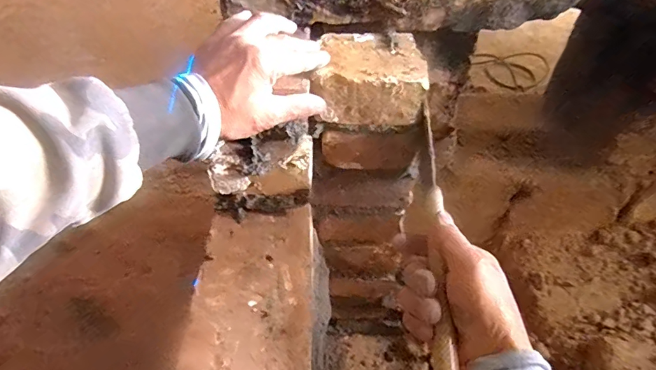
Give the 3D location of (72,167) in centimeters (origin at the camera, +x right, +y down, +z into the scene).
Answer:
(-16.4, -1.1, 27.3)

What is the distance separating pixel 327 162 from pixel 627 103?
18.38 inches

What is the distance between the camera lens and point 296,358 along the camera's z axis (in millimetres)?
345

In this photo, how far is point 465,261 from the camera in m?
0.325

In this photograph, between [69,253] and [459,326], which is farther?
[69,253]

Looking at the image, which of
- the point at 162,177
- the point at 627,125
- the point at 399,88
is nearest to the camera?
the point at 399,88

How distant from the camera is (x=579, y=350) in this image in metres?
0.643

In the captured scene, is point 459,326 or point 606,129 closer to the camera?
point 459,326

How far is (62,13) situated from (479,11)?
177.4 cm

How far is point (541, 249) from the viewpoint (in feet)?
2.451

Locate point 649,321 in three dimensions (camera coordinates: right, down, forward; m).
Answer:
(0.502, 0.212, 0.664)

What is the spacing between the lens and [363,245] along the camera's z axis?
0.604 metres

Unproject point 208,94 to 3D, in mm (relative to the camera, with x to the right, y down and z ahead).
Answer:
(-101, -77, 361)

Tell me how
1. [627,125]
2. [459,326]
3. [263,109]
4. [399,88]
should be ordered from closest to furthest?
1. [459,326]
2. [263,109]
3. [399,88]
4. [627,125]

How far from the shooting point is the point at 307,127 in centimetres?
45.6

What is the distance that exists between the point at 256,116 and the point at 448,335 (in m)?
0.242

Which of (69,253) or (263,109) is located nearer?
(263,109)

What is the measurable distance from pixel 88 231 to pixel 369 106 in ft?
2.445

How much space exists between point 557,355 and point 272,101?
0.581 meters

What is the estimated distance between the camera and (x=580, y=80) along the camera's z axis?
2.285 feet

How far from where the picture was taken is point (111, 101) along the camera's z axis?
0.299 metres

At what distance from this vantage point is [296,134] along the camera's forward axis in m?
0.443

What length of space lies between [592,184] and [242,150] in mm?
586
